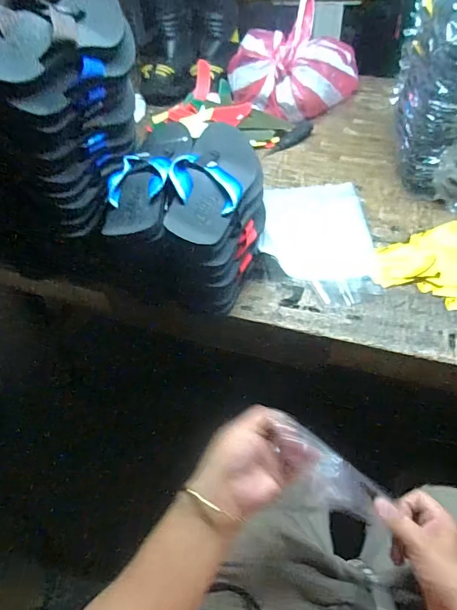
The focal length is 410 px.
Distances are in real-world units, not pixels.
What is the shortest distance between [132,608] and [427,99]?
78.7 cm

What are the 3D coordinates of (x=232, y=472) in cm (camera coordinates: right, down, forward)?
(0.4, 16.4, 38.9)

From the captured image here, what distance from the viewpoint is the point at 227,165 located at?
587 mm

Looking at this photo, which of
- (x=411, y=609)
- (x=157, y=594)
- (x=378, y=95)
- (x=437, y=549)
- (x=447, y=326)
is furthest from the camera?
(x=378, y=95)

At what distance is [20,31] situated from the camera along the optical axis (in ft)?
1.57

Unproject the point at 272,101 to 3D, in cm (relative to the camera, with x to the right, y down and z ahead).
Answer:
(9.9, -45.2, 94.3)

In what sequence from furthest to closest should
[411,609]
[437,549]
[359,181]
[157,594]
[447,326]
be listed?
[359,181]
[447,326]
[411,609]
[437,549]
[157,594]

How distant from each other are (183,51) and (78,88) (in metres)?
0.71

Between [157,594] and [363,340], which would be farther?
[363,340]

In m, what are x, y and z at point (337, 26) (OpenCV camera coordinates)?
(0.469, -1.186, 1.815)

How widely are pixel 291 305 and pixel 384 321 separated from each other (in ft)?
0.43

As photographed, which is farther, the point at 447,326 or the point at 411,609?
the point at 447,326

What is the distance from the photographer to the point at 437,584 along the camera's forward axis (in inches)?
15.15

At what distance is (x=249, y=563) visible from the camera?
491 millimetres

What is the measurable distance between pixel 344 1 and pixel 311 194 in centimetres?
149.7

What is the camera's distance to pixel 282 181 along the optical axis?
809mm

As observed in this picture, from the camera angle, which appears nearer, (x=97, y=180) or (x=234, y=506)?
(x=234, y=506)

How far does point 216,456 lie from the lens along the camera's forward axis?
39.6cm

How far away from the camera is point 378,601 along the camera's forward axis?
1.484 ft

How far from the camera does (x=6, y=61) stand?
45.7cm

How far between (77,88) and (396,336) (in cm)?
49.1

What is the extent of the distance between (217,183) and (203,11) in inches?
30.46

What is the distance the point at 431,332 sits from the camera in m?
0.54
